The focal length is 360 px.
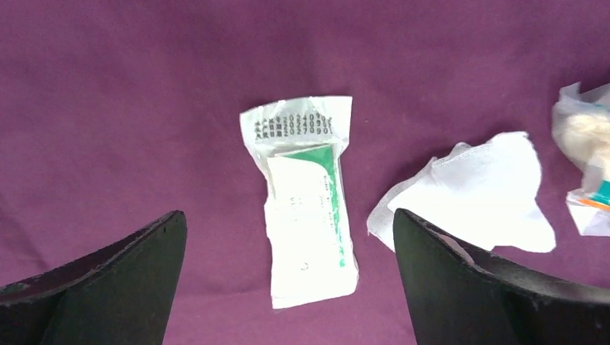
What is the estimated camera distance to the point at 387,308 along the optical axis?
0.248m

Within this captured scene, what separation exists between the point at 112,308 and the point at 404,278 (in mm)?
98

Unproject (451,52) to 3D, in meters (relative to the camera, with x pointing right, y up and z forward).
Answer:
(0.077, 0.063, 0.190)

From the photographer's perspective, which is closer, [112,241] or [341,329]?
[112,241]

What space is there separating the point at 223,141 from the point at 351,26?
0.279ft

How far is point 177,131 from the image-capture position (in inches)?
6.96

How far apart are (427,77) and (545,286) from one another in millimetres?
140

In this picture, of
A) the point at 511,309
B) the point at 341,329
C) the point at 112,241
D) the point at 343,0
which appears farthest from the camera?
the point at 341,329

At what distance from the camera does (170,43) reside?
16.2 cm

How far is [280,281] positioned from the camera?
0.219m

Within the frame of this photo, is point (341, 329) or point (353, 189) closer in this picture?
point (353, 189)

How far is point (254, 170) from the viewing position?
192 millimetres

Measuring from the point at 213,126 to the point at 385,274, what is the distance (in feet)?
0.478

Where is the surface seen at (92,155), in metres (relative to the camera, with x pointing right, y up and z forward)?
(-0.106, 0.008, 0.173)

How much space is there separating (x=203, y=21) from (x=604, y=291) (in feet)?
0.545

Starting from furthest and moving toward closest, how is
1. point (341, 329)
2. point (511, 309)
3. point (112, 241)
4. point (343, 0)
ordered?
point (341, 329), point (112, 241), point (343, 0), point (511, 309)

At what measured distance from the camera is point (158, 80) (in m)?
0.166

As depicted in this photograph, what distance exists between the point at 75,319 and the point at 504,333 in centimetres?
8.7

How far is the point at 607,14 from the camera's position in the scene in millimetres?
199

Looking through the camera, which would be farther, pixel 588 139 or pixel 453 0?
pixel 588 139

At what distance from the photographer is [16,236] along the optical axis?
0.589 feet

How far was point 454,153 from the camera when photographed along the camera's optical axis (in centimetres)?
20.7

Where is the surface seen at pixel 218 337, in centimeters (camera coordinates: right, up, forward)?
(-5.6, -10.8, 22.9)
